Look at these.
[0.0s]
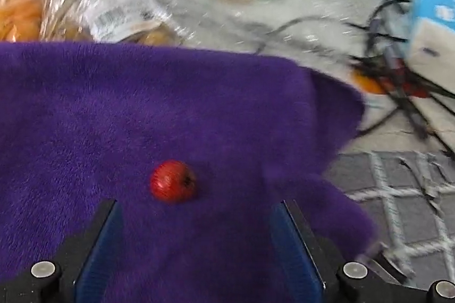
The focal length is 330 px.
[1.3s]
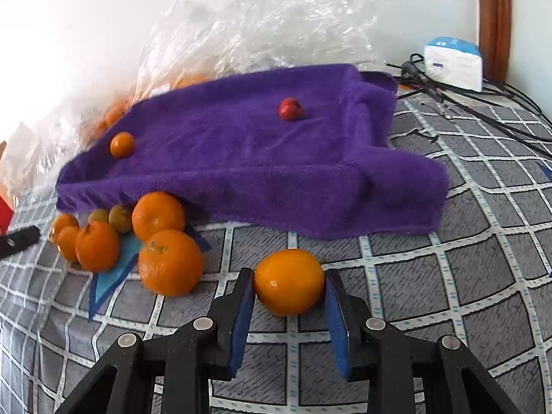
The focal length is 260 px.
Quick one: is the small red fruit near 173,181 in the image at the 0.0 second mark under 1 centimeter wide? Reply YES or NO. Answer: NO
